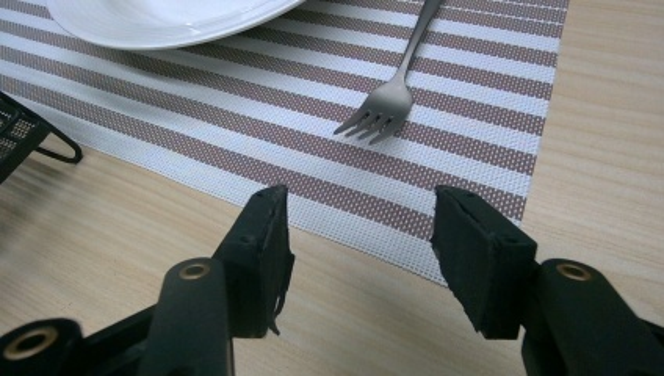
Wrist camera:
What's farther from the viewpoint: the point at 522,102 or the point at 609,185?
Farther: the point at 522,102
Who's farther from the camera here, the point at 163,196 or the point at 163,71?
The point at 163,71 is further away.
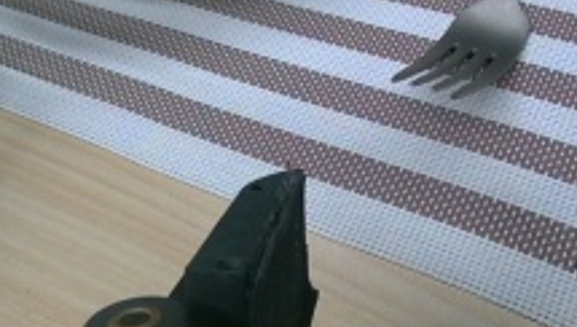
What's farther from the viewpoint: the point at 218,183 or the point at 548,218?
Farther: the point at 218,183
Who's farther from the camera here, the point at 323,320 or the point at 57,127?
The point at 57,127 is further away.
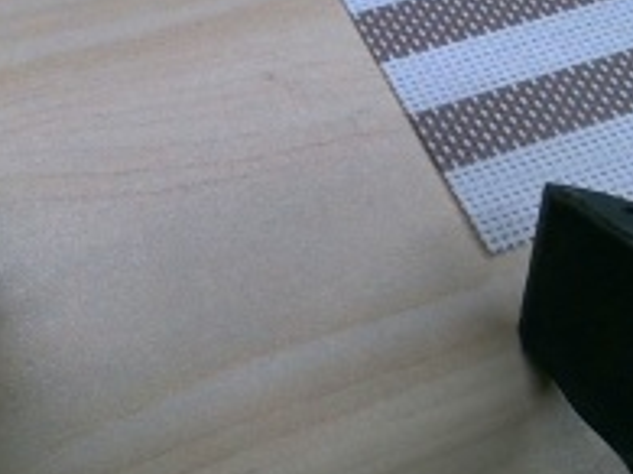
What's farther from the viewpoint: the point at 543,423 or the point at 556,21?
Farther: the point at 556,21
